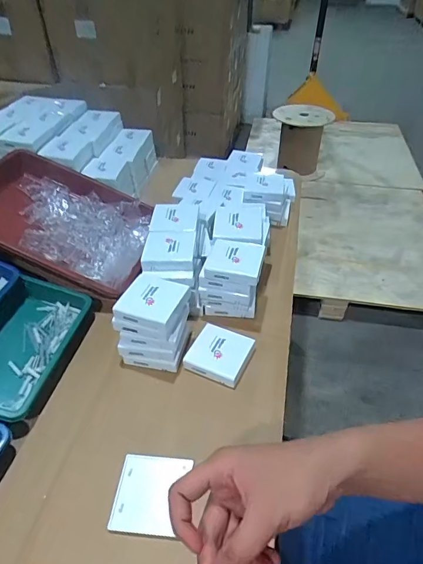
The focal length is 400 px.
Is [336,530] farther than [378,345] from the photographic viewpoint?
No

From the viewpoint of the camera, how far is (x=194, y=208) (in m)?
0.759

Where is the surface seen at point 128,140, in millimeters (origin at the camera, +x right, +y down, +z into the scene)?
(-196, -335, 940)

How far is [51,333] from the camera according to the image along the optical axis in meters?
0.643

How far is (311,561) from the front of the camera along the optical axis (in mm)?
414

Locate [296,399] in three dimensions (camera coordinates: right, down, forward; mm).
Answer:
(284, 392, 1323)

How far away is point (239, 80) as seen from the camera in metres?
2.474

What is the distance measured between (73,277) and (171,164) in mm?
512

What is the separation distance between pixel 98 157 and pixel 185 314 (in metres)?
0.448

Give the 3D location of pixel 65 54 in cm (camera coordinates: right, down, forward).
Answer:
(-51.0, -79.3, 139.0)

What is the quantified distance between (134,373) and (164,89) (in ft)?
5.381

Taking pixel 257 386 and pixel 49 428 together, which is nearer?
pixel 49 428

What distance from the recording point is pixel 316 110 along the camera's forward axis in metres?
2.107

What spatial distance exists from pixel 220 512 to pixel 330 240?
5.802ft

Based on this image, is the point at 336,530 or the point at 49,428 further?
the point at 49,428

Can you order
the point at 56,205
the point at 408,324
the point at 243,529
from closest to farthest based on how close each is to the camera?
the point at 243,529, the point at 56,205, the point at 408,324

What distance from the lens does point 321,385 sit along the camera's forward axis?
1.396 meters

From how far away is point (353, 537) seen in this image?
1.365 ft

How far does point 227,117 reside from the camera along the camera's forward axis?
2.422 m

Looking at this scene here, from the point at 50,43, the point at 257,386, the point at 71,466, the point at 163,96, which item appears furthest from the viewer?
the point at 163,96

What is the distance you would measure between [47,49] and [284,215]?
1.113 metres

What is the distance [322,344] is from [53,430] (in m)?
1.360

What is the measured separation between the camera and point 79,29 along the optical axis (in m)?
1.311
